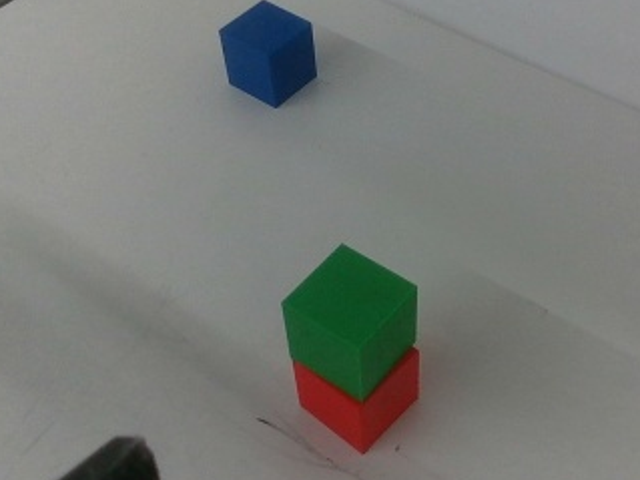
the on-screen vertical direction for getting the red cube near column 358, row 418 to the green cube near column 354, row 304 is up
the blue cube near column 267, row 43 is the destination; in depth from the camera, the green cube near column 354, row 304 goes farther
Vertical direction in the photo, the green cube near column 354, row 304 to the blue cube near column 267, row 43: up.
